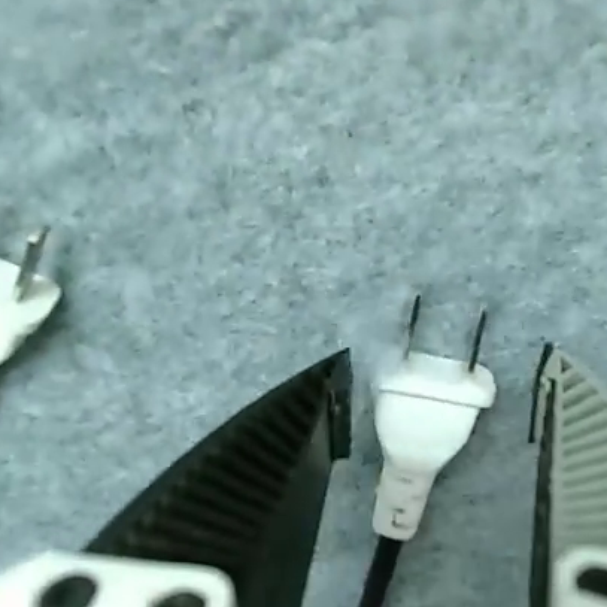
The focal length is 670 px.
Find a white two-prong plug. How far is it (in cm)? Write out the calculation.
Location: (430, 415)
Edges: (374, 391), (464, 445)
Span in pixels = √((464 - 374)² + (445 - 391)²) = 105 px
Actual span ≈ 2.0 cm
Depth = focal length · actual span / span in pixels = 670 · 2.0 / 105 = 12.8 cm
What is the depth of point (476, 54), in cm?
10.8
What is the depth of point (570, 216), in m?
0.120
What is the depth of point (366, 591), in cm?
16.2
